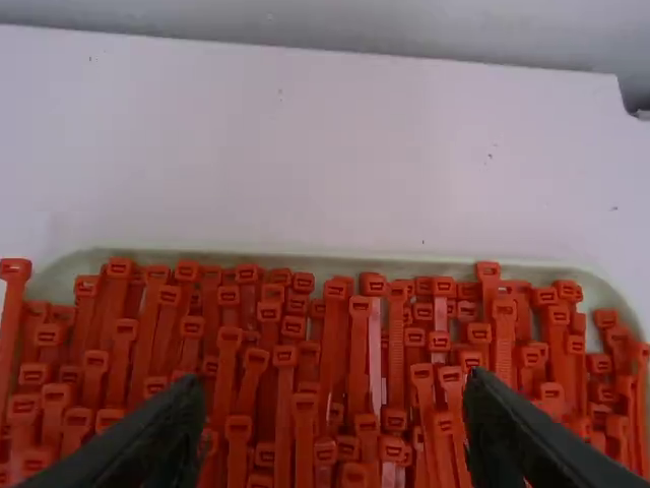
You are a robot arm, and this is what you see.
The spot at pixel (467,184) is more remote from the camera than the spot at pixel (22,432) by 6.4 cm.
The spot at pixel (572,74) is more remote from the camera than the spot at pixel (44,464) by 9.8 cm.
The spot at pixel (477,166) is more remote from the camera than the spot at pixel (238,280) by 4.3 cm.
